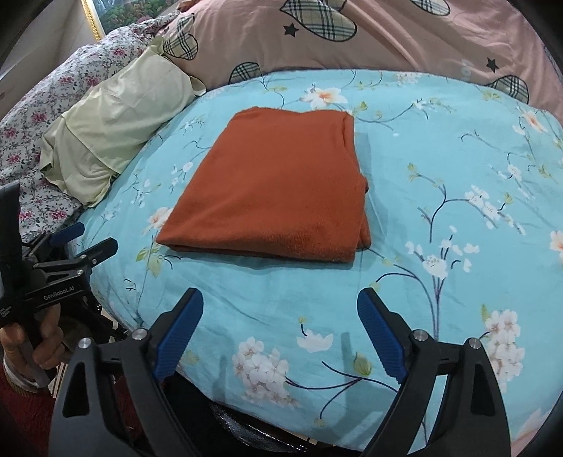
Q: Check the photo: how much farther is the point at (193, 99) than the point at (228, 340)?
A: 46.7cm
Q: Would the point at (167, 96) be more than 100cm from the camera in this shot?
A: no
Q: closer to camera: the point at (285, 259) or the point at (146, 243)?
A: the point at (285, 259)
Q: Who's closer to the camera, the point at (249, 177) or the point at (242, 144)?
A: the point at (249, 177)
Q: How much is the distance from the point at (167, 96) to the point at (242, 144)?
A: 50.4cm
